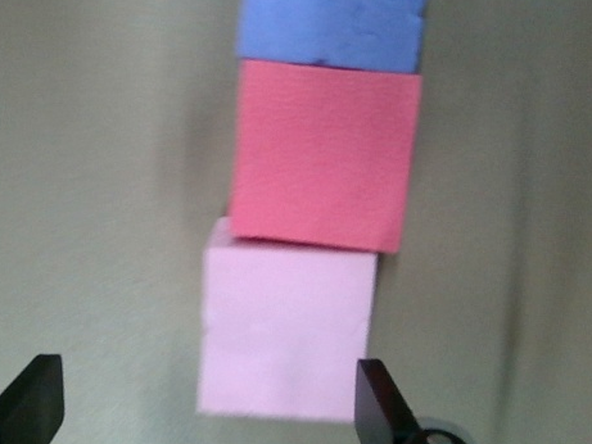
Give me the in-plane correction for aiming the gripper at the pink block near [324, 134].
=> 3.8cm right, 8.3cm up
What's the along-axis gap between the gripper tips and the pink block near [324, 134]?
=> Approximately 1.3cm
